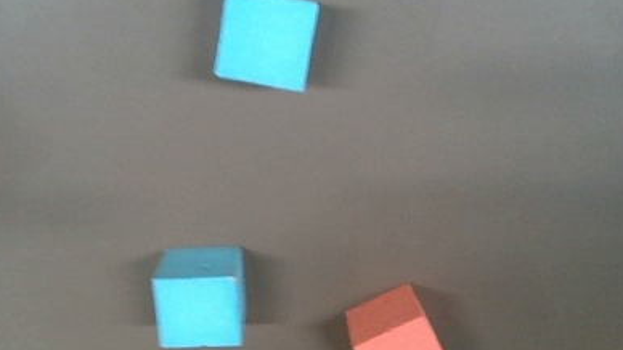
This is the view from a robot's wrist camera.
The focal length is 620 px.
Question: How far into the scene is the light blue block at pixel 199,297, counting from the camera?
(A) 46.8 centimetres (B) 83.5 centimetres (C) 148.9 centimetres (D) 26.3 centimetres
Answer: A

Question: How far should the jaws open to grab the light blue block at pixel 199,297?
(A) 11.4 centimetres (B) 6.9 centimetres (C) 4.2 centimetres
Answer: B

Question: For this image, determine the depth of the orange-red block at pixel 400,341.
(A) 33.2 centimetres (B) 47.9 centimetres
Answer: B

